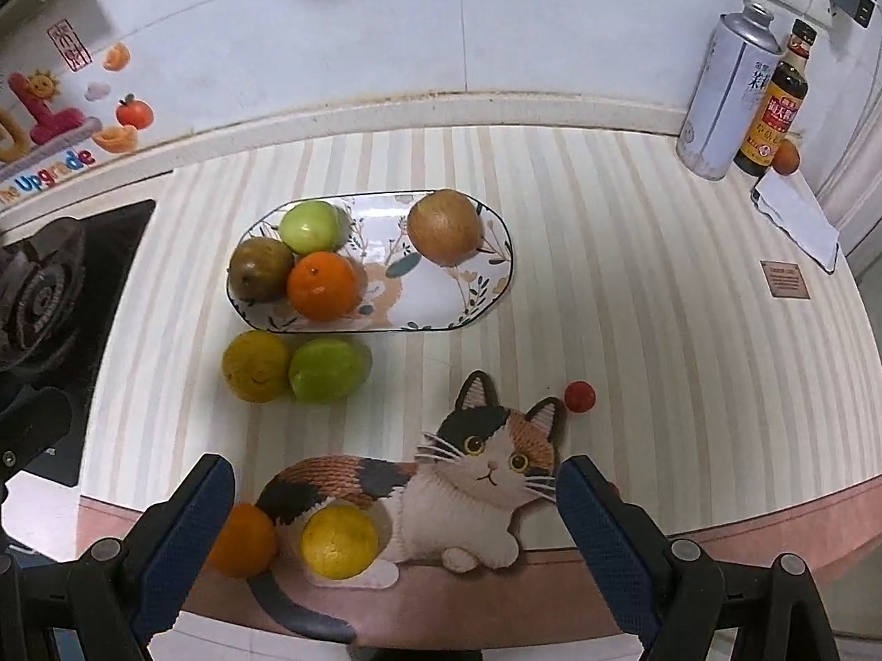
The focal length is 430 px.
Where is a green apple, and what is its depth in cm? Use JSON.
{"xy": [328, 368], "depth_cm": 33.8}
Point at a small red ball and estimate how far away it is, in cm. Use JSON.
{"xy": [580, 397], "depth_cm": 32.6}
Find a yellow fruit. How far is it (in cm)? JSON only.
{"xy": [340, 548], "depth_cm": 27.6}
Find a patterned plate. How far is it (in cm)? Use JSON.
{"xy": [409, 293], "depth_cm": 39.9}
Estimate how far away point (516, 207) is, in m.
0.433
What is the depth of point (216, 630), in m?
0.967
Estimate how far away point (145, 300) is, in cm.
46.0
